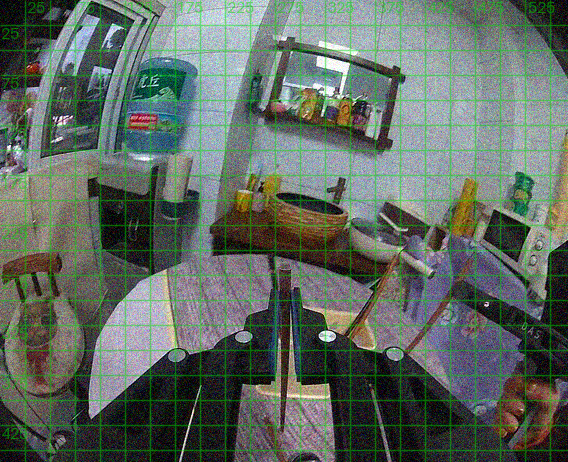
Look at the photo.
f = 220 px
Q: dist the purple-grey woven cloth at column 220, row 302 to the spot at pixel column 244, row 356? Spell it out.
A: forty-four centimetres
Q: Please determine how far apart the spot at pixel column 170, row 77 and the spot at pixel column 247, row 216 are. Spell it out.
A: seventy-five centimetres
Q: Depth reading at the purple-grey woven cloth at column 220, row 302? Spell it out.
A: forty-seven centimetres
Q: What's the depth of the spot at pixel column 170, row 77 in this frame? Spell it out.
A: fifty-three centimetres
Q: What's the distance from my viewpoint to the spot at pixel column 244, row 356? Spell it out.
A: seven centimetres
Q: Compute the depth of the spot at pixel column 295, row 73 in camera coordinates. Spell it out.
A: one hundred centimetres
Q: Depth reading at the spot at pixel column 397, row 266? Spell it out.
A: eighty-eight centimetres
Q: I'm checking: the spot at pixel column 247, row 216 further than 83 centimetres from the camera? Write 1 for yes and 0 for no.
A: 1
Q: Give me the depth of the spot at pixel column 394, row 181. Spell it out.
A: one hundred seventeen centimetres
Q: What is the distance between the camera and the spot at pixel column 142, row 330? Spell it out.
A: thirty-three centimetres
